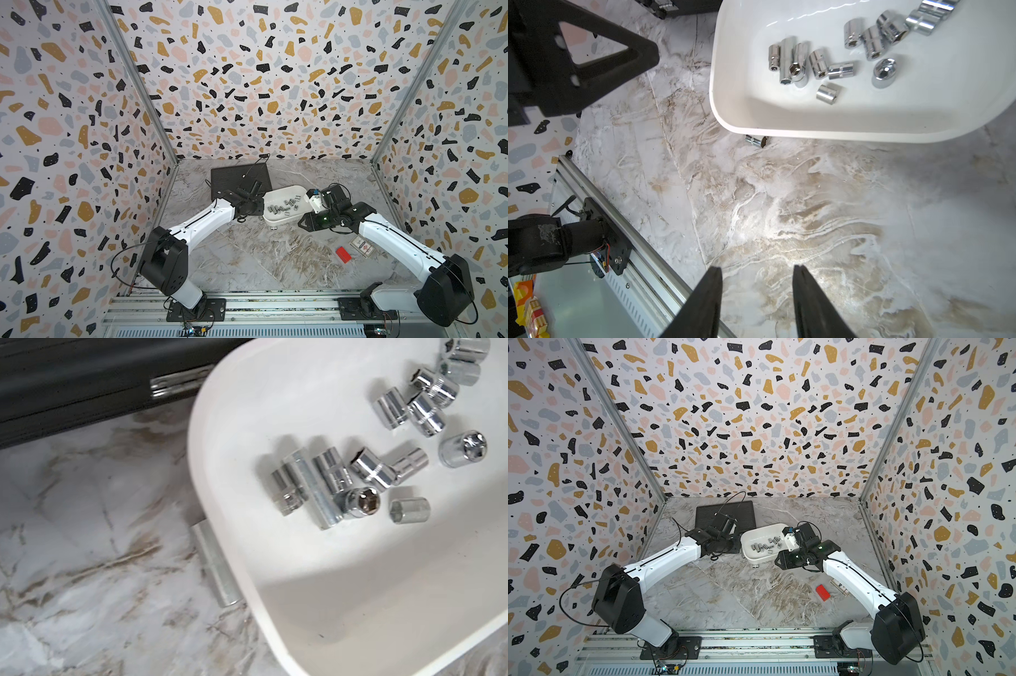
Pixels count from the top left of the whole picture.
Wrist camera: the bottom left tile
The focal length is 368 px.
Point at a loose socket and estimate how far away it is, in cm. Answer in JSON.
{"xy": [213, 563], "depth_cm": 20.4}
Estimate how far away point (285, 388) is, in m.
0.224
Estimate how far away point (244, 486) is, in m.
0.220
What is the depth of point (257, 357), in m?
0.168
